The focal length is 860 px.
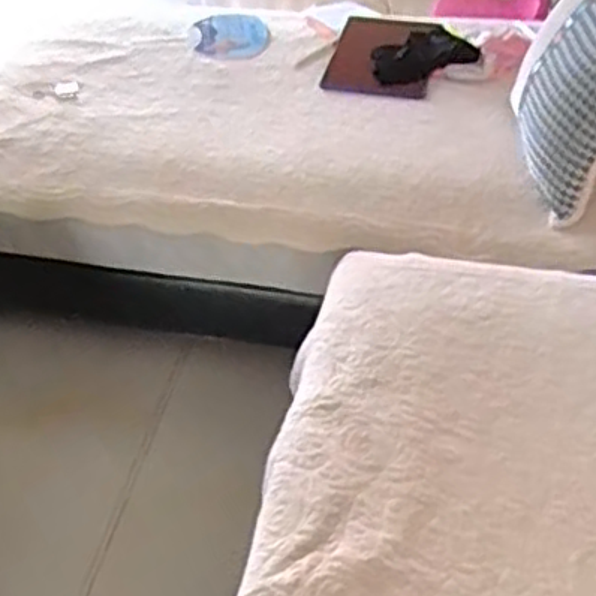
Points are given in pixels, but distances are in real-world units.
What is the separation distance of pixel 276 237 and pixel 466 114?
1.563 feet

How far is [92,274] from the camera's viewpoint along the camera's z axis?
1663 millimetres

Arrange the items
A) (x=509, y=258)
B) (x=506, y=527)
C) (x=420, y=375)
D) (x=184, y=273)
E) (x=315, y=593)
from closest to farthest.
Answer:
(x=315, y=593) → (x=506, y=527) → (x=420, y=375) → (x=509, y=258) → (x=184, y=273)

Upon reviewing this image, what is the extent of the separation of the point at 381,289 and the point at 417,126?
0.47 meters

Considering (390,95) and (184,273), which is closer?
(184,273)

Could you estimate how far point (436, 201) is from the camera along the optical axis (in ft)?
4.96

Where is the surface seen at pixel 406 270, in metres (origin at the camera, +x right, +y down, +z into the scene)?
(0.170, -0.046, 1.390)

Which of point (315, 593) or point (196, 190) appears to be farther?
point (196, 190)

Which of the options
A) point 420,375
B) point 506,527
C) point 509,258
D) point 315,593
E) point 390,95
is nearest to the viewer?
point 315,593

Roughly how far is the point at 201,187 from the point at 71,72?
1.655 feet

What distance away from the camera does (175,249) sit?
62.32 inches

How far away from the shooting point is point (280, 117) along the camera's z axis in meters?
1.73

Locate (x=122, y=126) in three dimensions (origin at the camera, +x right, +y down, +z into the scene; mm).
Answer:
(-361, -352, 1723)

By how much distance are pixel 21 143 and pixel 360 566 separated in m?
1.11

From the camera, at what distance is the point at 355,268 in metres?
1.42

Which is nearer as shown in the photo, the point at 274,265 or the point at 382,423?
the point at 382,423

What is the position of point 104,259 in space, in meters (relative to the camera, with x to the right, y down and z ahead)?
(-0.373, -0.073, 1.626)

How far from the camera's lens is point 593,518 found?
1.08 metres

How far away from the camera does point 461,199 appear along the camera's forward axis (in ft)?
4.94

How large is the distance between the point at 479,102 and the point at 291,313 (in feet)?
1.90

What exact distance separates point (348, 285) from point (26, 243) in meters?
0.66

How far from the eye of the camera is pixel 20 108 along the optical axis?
5.713 ft

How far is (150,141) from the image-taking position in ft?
5.50
